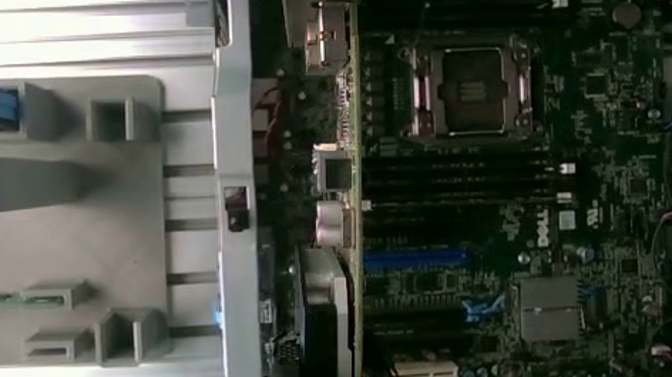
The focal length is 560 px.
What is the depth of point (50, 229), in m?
0.406
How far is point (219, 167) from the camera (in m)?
0.245
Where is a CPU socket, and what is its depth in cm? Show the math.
Pixel: (470, 80)
Endpoints: (413, 88), (530, 85)
Apparent span = √((530 − 413)² + (88 − 85)²) = 117 px
True span ≈ 8.3 cm
Distance from the camera = focal length × true span / apparent span = 560 × 8.3 / 117 = 39.7 cm
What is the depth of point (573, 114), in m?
0.401
